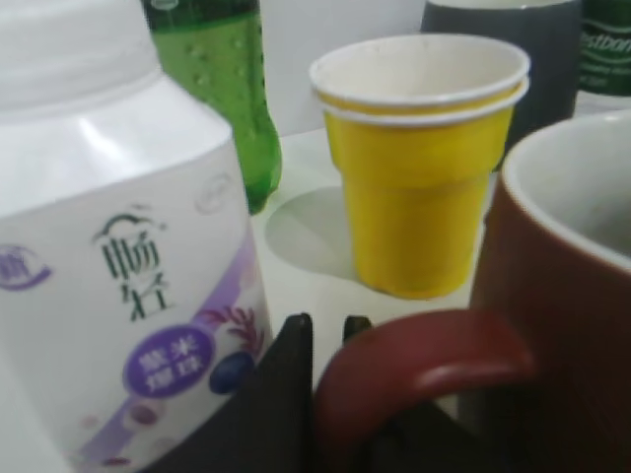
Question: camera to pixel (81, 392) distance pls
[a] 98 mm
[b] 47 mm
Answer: a

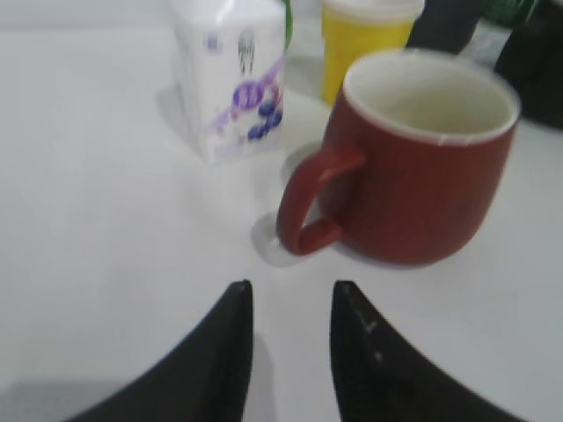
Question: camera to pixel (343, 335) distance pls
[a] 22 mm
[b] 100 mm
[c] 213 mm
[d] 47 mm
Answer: b

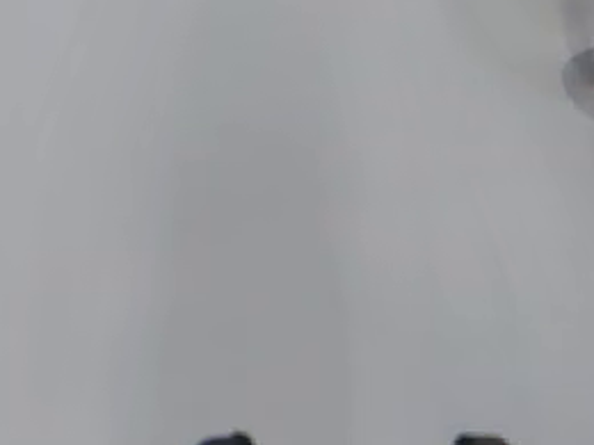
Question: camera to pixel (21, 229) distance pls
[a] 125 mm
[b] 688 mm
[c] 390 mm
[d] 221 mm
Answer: c

